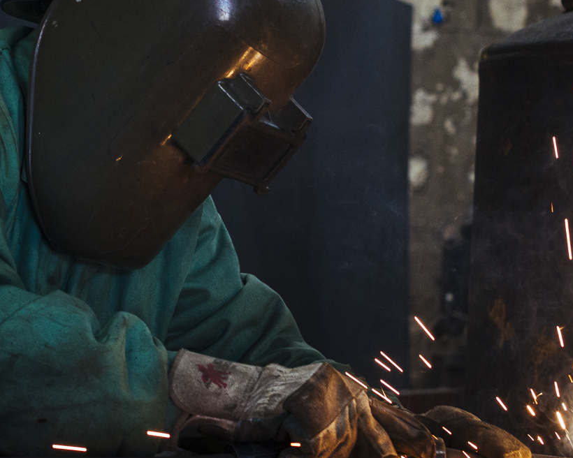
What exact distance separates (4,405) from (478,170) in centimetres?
170

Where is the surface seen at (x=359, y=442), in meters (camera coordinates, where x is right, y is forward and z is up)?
(0.11, 1.54, -0.33)

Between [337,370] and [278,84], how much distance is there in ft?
1.58

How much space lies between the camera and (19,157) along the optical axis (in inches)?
65.6

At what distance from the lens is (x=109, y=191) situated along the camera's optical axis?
63.8 inches

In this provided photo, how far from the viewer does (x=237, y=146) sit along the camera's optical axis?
1.64 metres

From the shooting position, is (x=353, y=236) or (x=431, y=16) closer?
(x=353, y=236)

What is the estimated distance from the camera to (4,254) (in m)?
1.53

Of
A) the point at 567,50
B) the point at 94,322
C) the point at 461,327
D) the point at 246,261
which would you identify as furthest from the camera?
the point at 461,327

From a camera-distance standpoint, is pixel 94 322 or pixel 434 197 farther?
pixel 434 197

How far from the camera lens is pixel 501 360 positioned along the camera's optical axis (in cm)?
268

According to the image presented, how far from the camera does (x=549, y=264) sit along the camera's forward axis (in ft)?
8.57

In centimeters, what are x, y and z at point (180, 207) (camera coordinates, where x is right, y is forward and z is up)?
(-18, 172, 4)

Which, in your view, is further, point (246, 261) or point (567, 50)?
point (246, 261)

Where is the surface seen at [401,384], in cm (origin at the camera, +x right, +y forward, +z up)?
(49, 423, -66)

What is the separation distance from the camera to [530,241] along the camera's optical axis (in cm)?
264

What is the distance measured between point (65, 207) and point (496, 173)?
4.70ft

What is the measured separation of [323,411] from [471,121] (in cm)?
369

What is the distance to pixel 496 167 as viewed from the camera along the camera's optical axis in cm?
272

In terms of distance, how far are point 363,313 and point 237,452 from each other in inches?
98.8

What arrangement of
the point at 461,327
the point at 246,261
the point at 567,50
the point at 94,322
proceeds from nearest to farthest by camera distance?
the point at 94,322
the point at 567,50
the point at 246,261
the point at 461,327

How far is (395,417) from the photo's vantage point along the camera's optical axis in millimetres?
1579

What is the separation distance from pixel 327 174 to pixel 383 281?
0.52m
